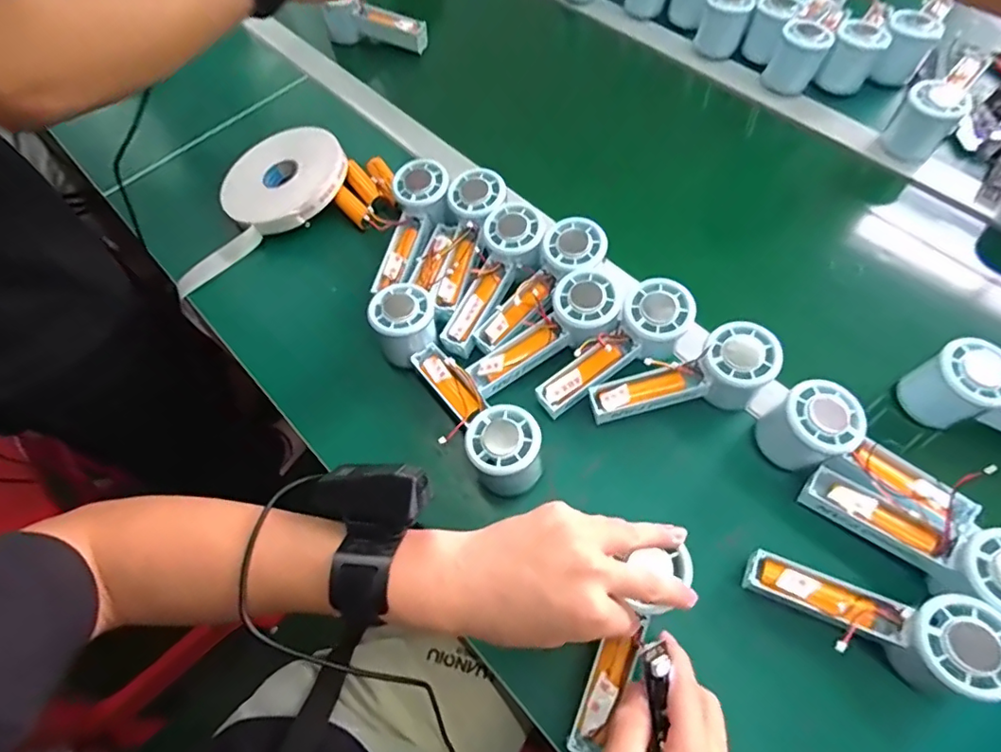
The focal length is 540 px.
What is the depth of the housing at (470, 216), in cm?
52.2
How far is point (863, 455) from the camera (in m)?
0.383
